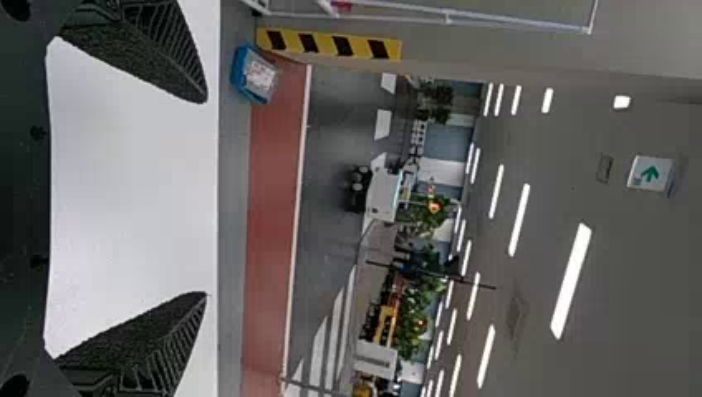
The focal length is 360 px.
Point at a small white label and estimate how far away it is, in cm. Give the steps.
Pixel: (651, 169)
Edges: (648, 188), (652, 157)
Apparent span = sqrt((652 - 648)^2 + (188 - 157)^2) = 31 px
Real span ≈ 21.6 cm
Depth = focal length * real span / apparent span = 360 * 21.6 / 31 = 250.8 cm
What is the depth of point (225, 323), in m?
2.232
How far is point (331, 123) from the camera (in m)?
3.771
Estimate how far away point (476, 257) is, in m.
9.453
